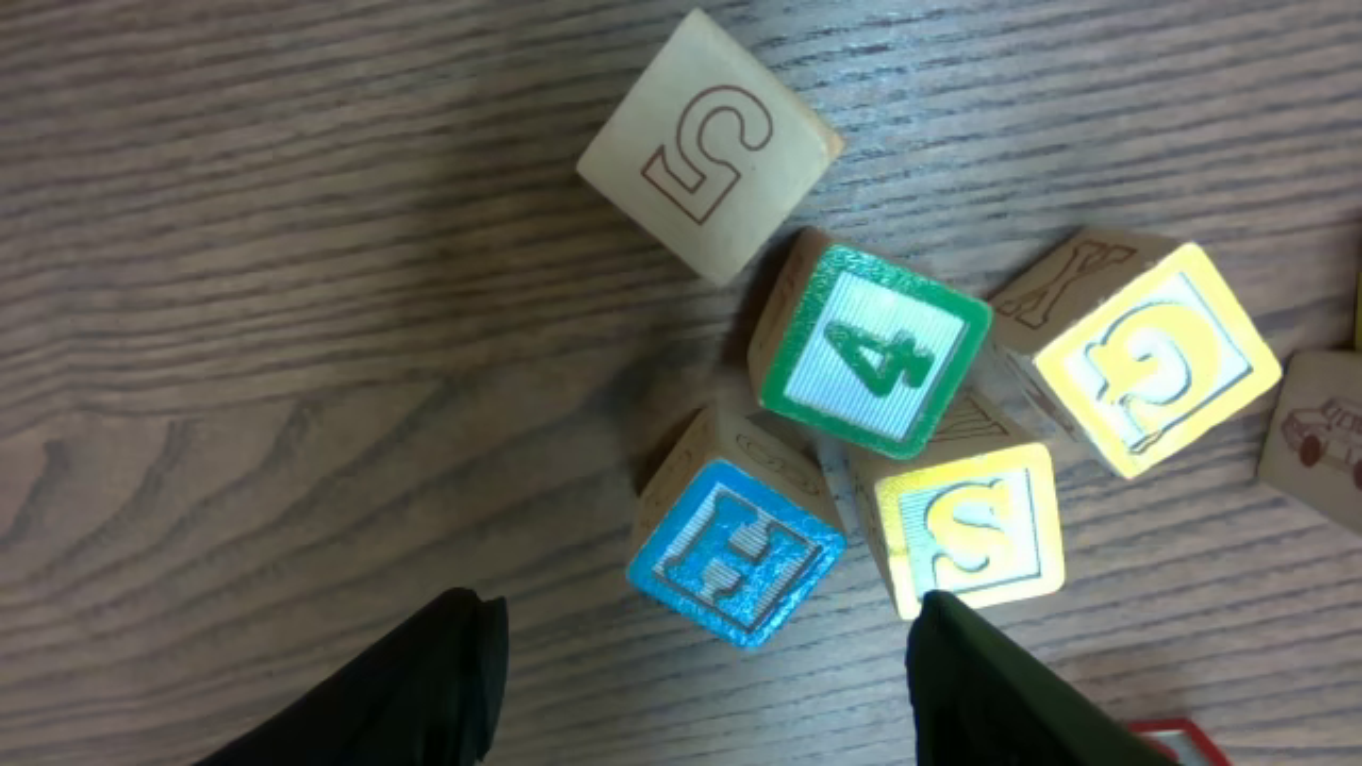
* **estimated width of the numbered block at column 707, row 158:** 3.0 centimeters.
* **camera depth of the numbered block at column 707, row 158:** 10.4 centimeters.
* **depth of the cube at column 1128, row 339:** 11.0 centimeters.
